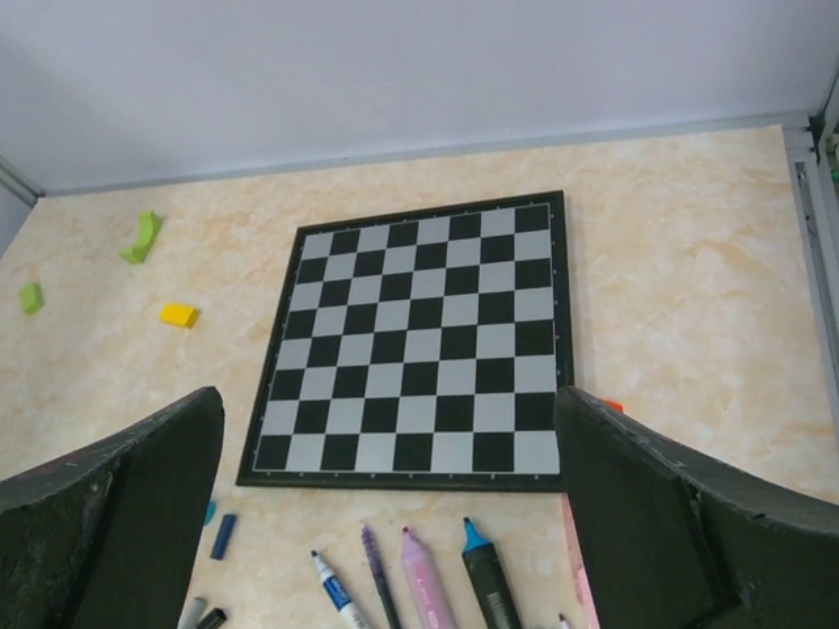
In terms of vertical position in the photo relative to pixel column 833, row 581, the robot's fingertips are further up.
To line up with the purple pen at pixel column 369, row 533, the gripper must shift left.
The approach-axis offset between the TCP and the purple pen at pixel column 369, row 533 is 95 millimeters.
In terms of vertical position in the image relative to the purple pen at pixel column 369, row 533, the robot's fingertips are further up.
